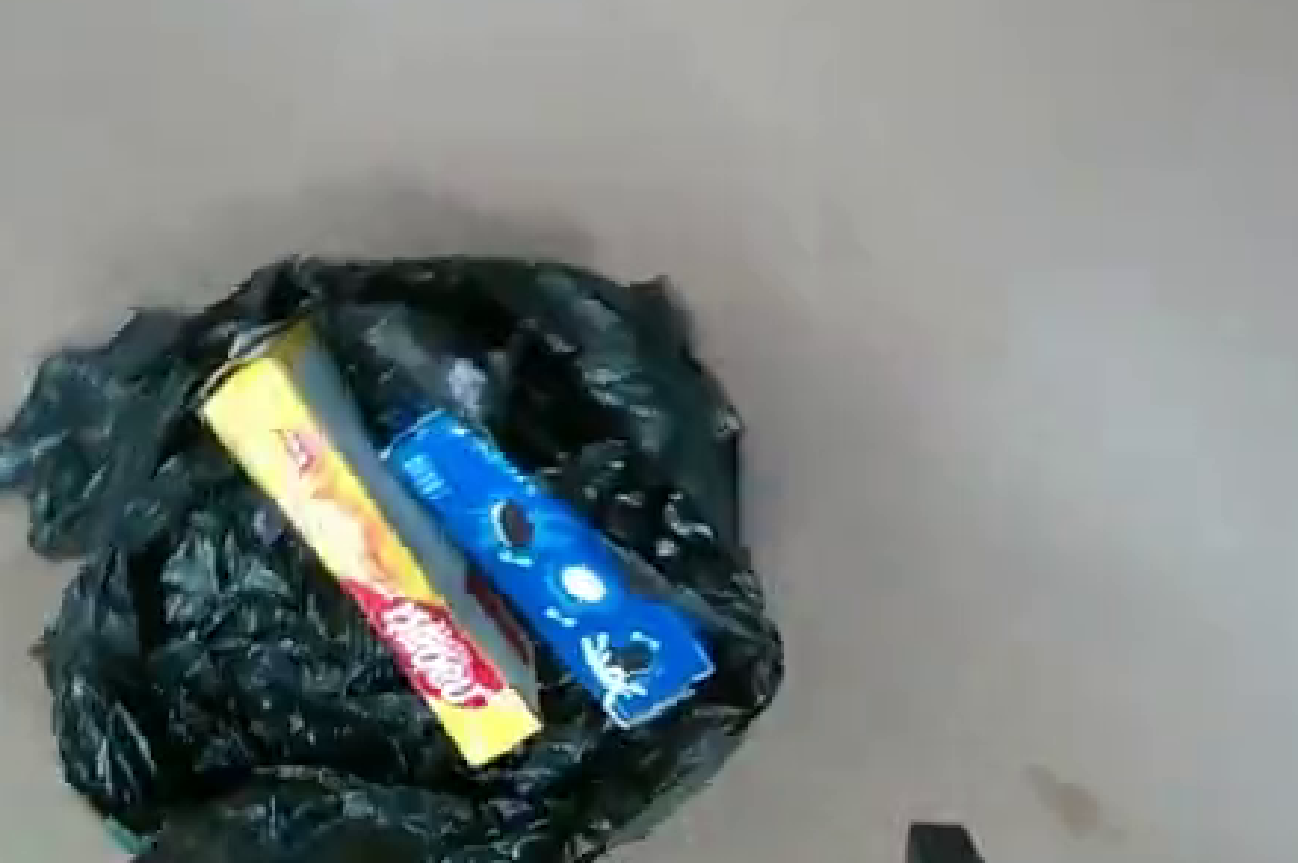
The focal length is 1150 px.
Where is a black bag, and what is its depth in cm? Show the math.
Location: (226, 687)
Edge pixels: (53, 724), (736, 473)
Size in the image = sqrt((736 - 53)^2 + (724 - 473)^2) = 728 px
Actual size ≈ 34.1 cm
Depth = focal length * actual size / size in the image = 1150 * 34.1 / 728 = 53.9 cm
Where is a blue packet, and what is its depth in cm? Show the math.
Location: (625, 645)
Edge pixels: (425, 417), (678, 702)
Size in the image = sqrt((678 - 425)^2 + (702 - 417)^2) = 381 px
Actual size ≈ 17.8 cm
Depth = focal length * actual size / size in the image = 1150 * 17.8 / 381 = 53.7 cm
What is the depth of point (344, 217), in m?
0.51
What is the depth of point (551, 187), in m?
0.52
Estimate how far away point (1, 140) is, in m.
0.49
